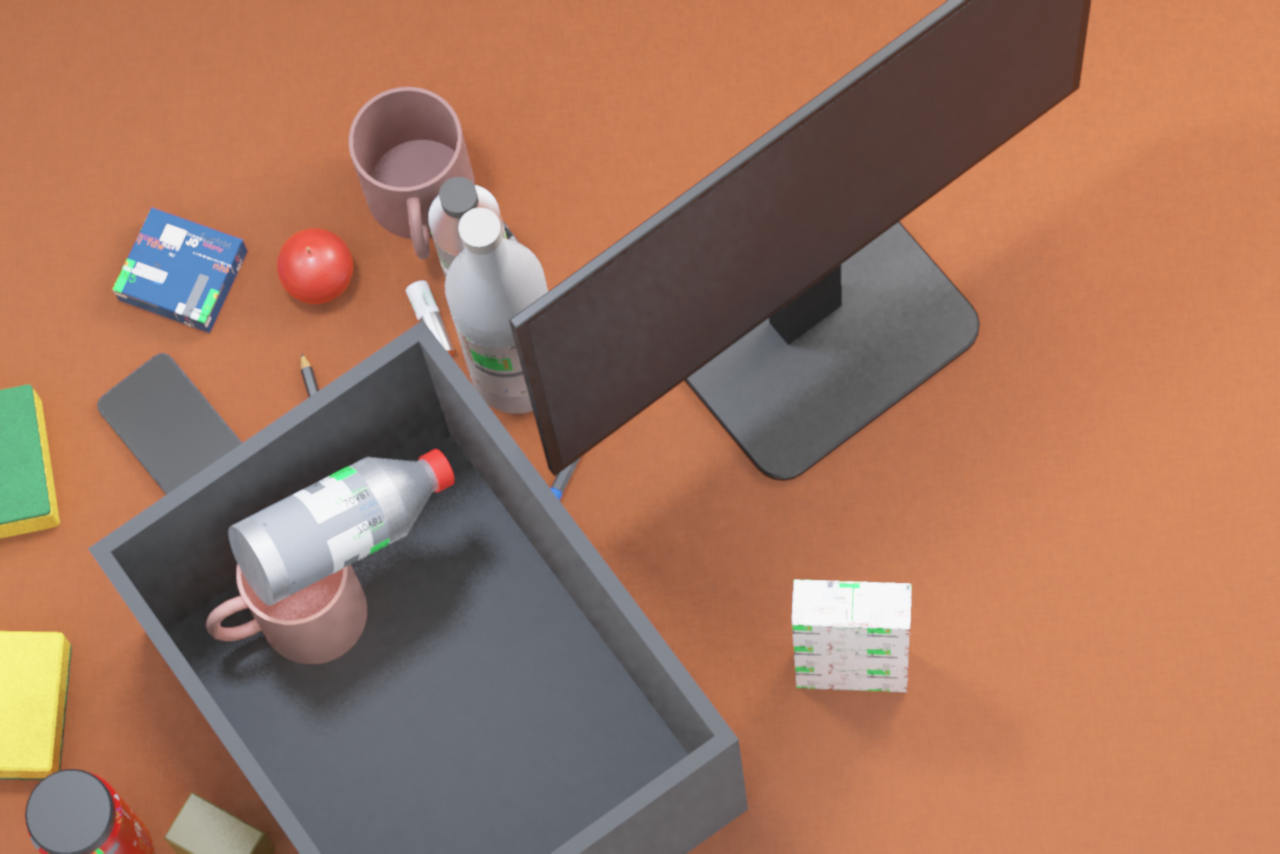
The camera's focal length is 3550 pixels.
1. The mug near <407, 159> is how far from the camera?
Approximately 2.93 m.
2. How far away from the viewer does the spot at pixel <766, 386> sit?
Around 2.84 m.
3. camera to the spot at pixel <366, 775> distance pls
About 2.76 m.
